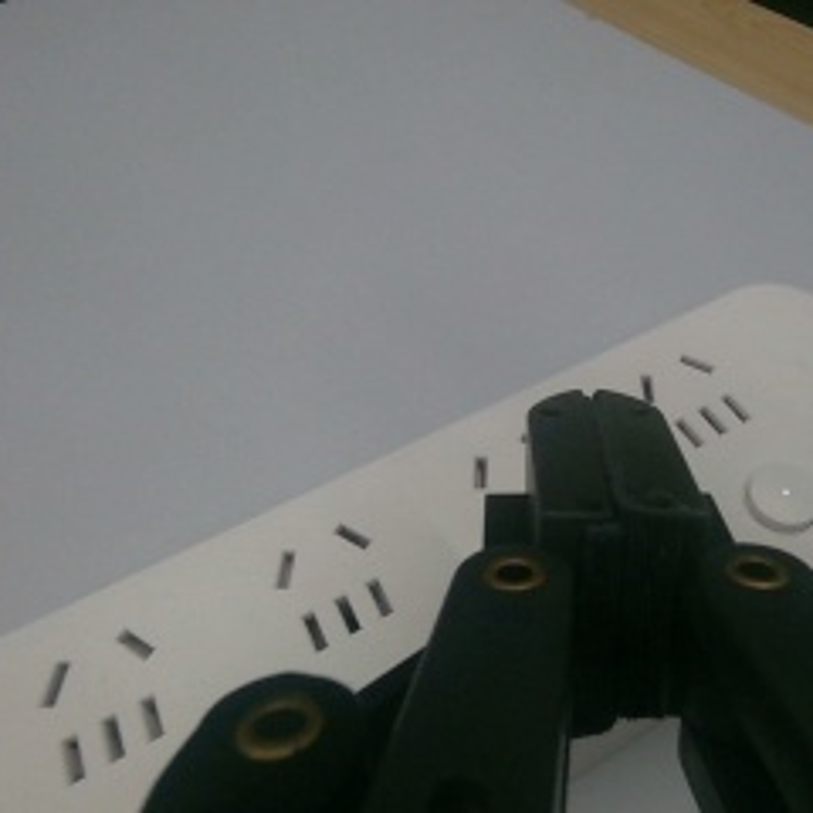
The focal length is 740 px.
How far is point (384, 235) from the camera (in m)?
0.246
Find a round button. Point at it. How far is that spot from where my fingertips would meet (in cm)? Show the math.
Where the fingertips would meet: at (565, 449), depth ≈ 11.2 cm
Round button: at (784, 496), depth ≈ 14.6 cm
Forward = object depth − fingertip depth = 14.6 − 11.2 = 3.4 cm
Right of the fingertips ≈ 4.6 cm
Down from the fingertips ≈ 1.1 cm
Distance = √(forward² + right² + down²) = √(3.4² + 4.6² + 1.1²) = 5.8 cm
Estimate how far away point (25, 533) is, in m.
0.182
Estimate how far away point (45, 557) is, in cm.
17.7
